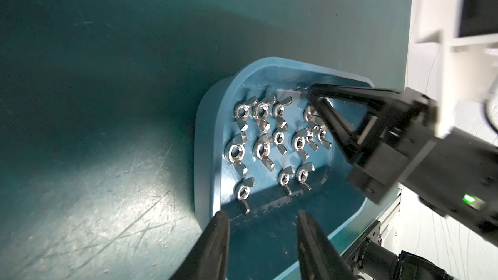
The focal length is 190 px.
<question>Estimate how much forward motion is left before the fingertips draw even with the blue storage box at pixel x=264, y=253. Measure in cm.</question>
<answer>3.6 centimeters</answer>
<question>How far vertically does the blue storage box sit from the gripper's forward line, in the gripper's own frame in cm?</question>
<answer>down: 9.0 centimeters</answer>
